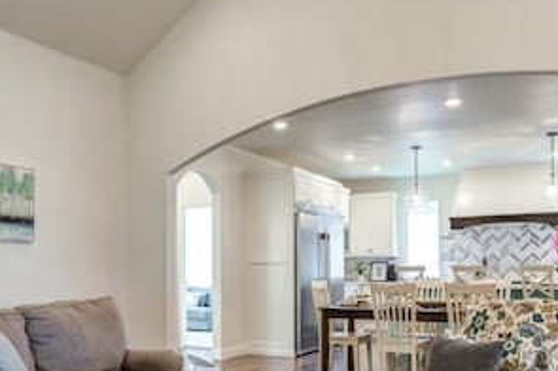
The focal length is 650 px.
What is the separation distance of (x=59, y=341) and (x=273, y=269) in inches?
185

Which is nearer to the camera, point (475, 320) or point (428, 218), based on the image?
point (475, 320)

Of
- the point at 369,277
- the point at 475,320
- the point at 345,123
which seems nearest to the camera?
the point at 475,320

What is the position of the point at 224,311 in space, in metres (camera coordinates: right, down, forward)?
(-0.66, 1.50, 7.61)

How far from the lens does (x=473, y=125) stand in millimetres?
7069

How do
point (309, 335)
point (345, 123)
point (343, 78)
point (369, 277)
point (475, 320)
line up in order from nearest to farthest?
point (475, 320)
point (343, 78)
point (345, 123)
point (309, 335)
point (369, 277)

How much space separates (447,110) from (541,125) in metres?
1.38

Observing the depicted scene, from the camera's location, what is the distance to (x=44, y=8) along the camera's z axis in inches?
183

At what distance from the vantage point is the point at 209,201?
8795 mm

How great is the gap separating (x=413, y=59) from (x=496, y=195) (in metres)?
5.32

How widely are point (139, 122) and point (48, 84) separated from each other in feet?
3.02

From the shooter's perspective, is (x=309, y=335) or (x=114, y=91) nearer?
(x=114, y=91)

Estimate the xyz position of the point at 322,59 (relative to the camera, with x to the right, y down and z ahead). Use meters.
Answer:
(0.29, -0.89, 4.88)

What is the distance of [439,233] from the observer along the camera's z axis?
1040 cm

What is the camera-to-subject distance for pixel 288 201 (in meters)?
8.02

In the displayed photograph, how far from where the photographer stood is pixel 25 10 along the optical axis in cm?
456

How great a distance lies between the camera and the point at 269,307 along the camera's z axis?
8.03 metres

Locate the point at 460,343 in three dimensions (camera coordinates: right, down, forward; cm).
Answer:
(98, 87, 362)

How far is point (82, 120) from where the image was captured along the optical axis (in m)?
5.28

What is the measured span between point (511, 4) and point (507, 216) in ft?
17.4

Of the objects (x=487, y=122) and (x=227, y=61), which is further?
(x=487, y=122)

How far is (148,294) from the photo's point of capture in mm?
5444

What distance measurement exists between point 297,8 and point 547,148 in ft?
15.4
